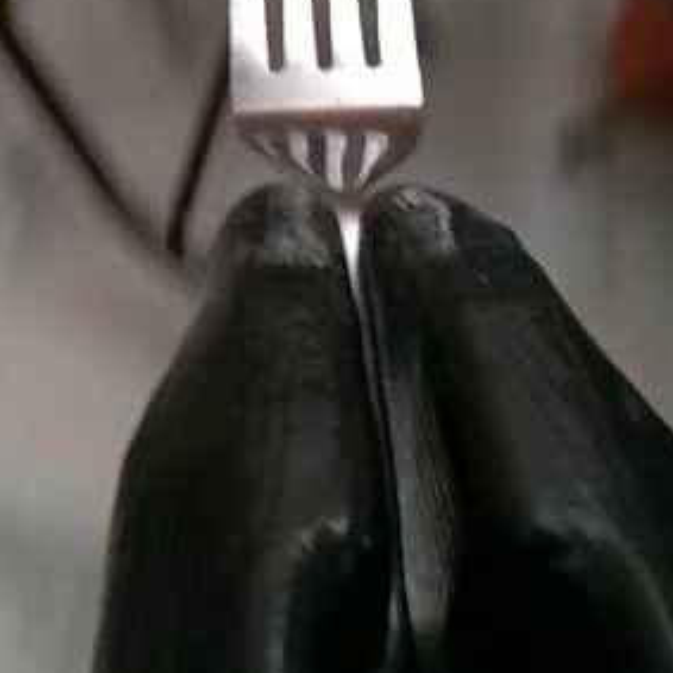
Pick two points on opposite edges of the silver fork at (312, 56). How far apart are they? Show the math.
Physical size: about 2.3 cm
Edge pixels: (231, 66), (415, 44)
Apparent size = sqrt((415 - 231)^2 + (66 - 44)^2) = 185 px
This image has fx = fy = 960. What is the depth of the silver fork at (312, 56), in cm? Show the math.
Distance = focal length * physical size / apparent size = 960 * 2.3 / 185 = 11.9 cm
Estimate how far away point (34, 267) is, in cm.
85.9
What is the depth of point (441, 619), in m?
0.064
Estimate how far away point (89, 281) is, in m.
0.853
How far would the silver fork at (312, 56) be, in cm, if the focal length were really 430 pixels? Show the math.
Distance = focal length * physical size / apparent size = 430 * 2.3 / 185 = 5.3 cm
